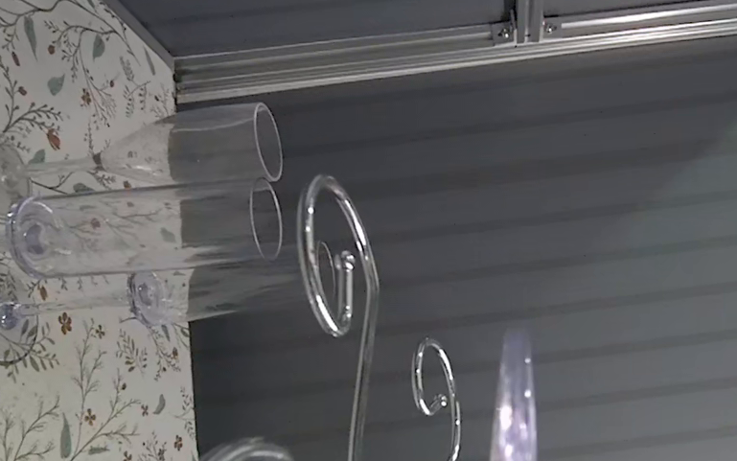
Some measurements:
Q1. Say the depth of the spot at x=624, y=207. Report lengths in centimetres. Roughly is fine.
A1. About 81 centimetres

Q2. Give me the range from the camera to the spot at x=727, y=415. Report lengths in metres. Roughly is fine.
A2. About 0.71 metres

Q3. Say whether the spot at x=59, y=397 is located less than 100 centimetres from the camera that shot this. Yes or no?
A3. Yes

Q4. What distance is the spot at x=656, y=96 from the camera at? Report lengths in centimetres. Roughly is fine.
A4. About 83 centimetres

